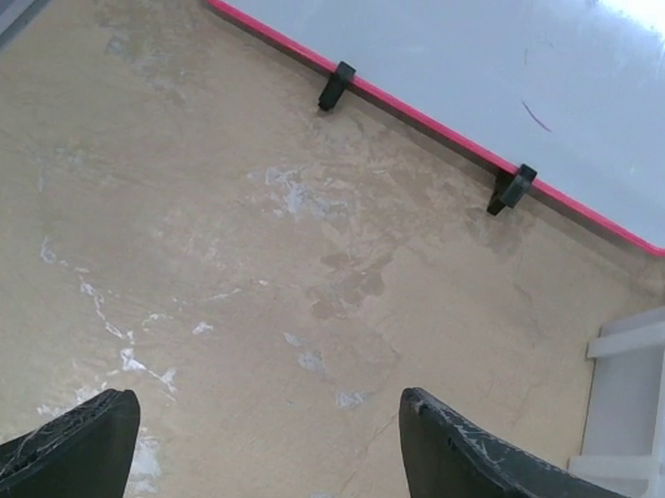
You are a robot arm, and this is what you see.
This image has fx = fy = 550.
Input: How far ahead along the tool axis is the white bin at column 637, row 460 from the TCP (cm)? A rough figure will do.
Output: Around 7cm
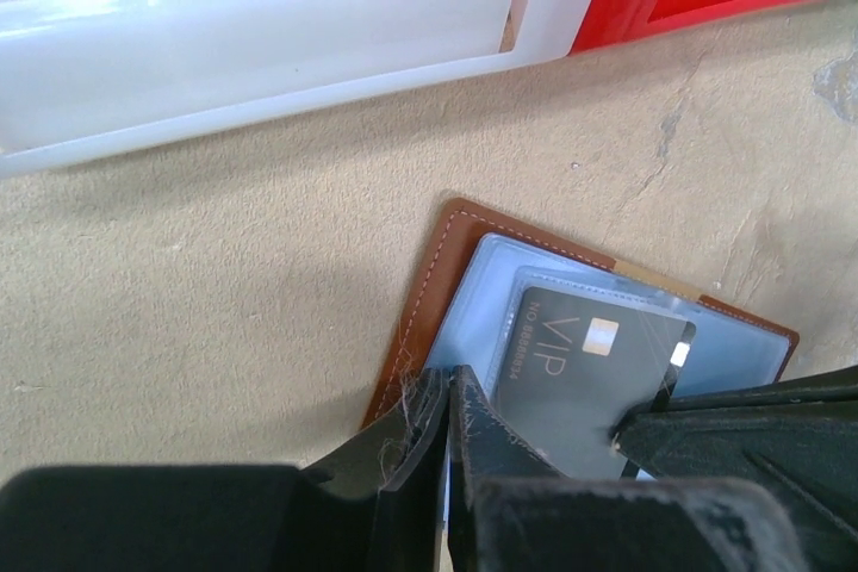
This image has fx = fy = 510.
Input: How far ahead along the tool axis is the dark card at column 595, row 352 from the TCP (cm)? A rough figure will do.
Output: Around 1cm
